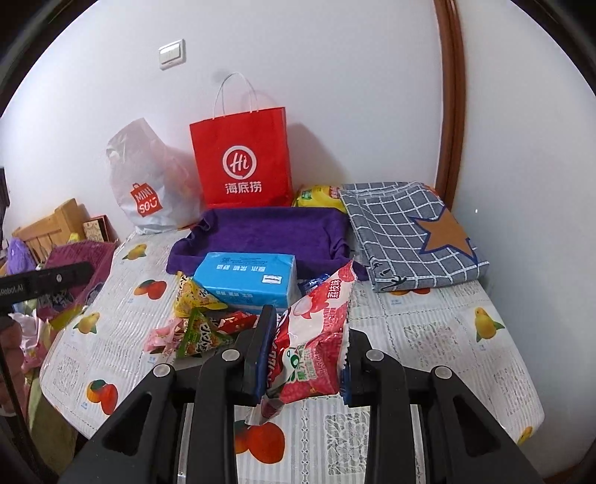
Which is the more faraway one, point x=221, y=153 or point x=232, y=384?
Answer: point x=221, y=153
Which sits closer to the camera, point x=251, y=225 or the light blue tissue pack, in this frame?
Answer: the light blue tissue pack
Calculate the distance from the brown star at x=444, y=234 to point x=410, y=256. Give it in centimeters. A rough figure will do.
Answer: 12 cm
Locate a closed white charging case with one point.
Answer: not visible
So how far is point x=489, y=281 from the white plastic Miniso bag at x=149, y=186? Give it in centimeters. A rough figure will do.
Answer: 90 cm
